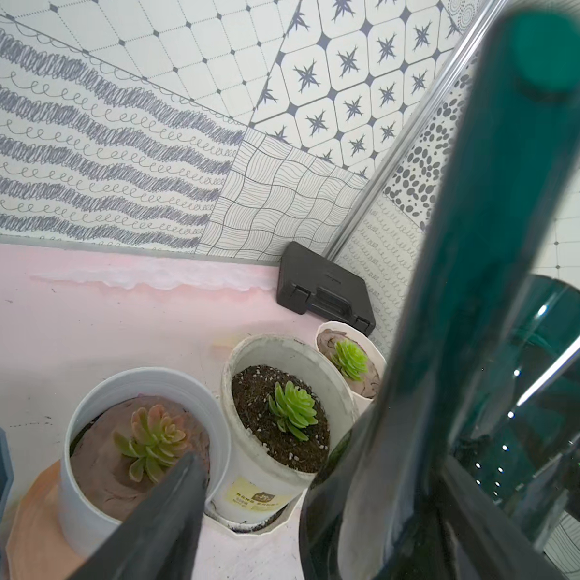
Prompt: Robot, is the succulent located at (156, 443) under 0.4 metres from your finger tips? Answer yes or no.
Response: yes

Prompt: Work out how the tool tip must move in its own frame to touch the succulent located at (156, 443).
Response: left 0.128 metres, down 0.143 metres, forward 0.120 metres

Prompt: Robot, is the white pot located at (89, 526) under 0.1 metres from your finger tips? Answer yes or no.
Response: no

